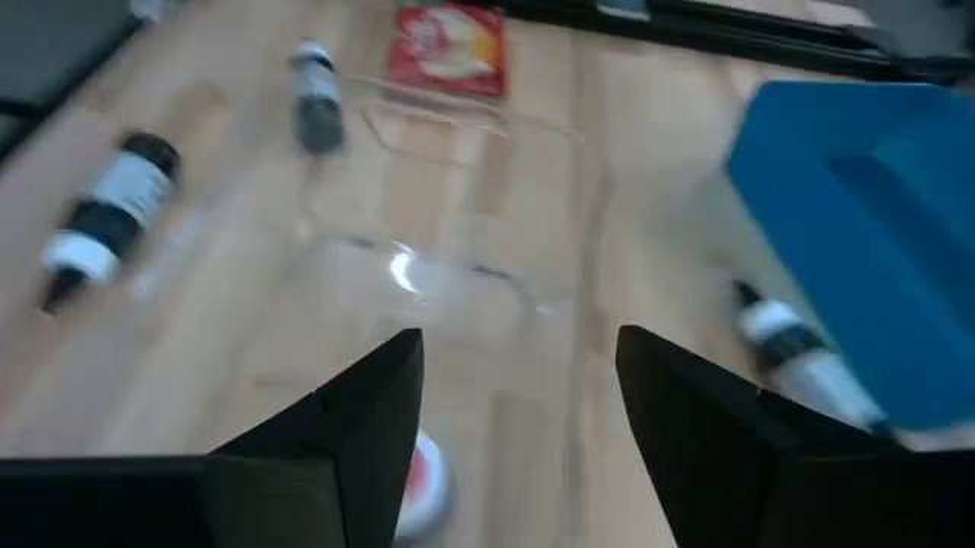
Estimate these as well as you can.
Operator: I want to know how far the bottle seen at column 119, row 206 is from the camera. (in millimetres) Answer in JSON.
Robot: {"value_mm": 266}
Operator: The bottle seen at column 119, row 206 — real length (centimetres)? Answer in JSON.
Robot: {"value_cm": 11.7}
